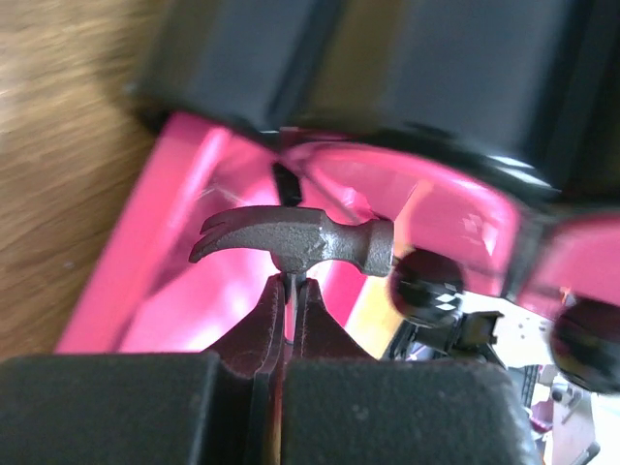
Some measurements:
Q1. Say which is more distant from the camera: the surface at (258, 364) or the surface at (177, 69).
A1. surface at (177, 69)

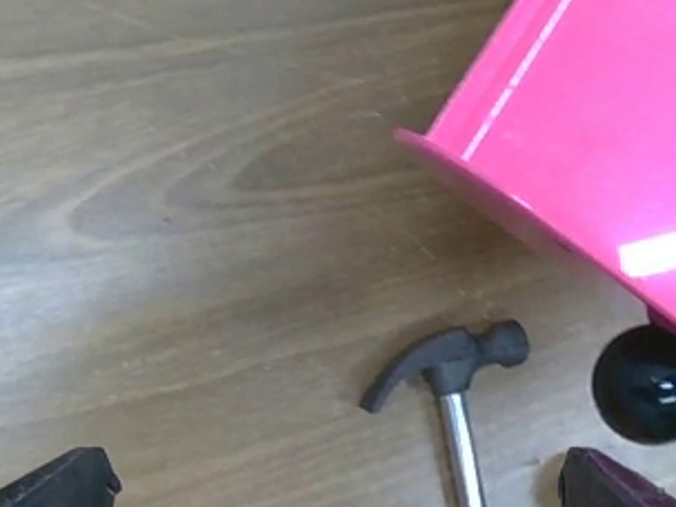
Q2. Say which is more distant from the camera: the surface at (530, 141) or the surface at (21, 405).
A2. surface at (21, 405)

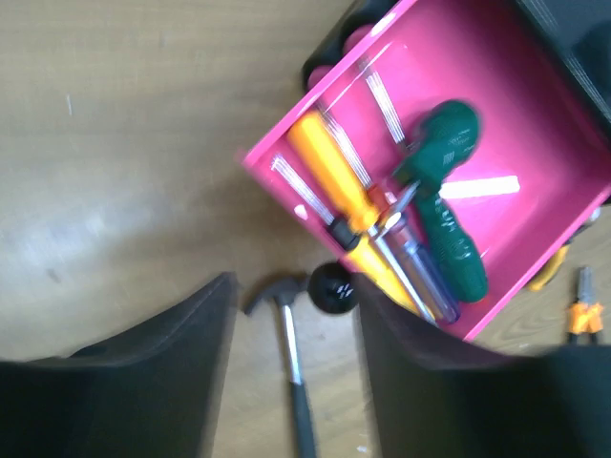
Q3. Say which is more distant from the camera: the pink drawer at (535, 105) or the surface at (239, 46).
A3. surface at (239, 46)

